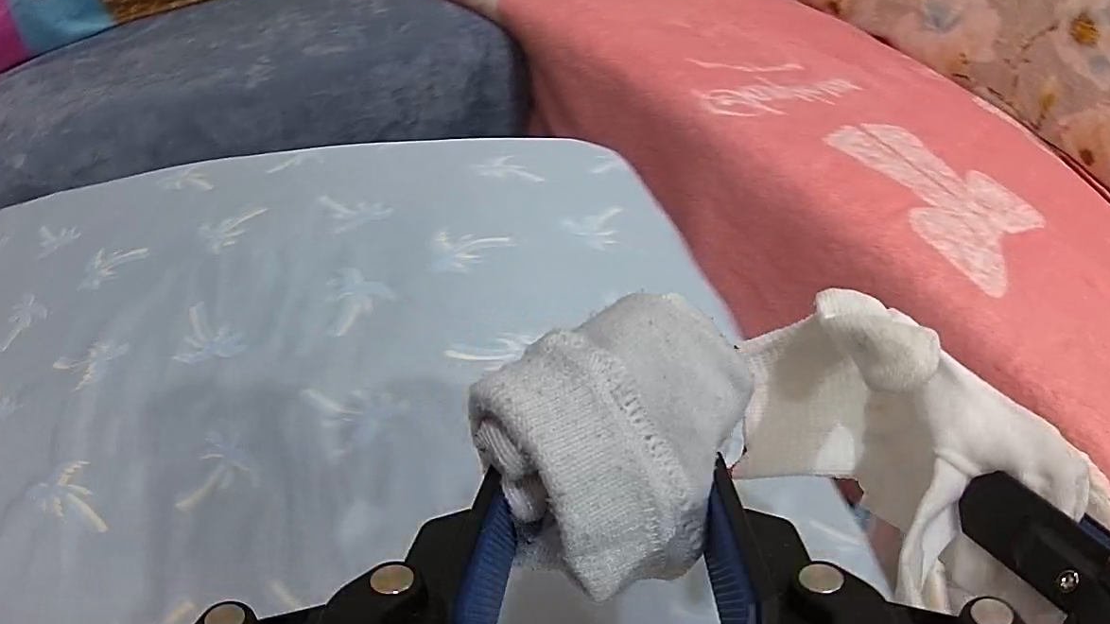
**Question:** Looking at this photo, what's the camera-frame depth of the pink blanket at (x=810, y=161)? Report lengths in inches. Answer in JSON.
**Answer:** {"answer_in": 17.8}

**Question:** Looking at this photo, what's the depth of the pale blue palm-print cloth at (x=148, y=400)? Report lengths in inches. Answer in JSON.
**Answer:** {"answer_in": 9.0}

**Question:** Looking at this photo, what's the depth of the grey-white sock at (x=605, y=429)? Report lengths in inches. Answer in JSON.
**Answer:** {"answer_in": 3.8}

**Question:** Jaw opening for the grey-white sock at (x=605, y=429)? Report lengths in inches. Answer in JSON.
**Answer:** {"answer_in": 2.0}

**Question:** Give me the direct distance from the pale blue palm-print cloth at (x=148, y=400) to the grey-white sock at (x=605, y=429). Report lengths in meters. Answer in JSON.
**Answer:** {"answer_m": 0.273}

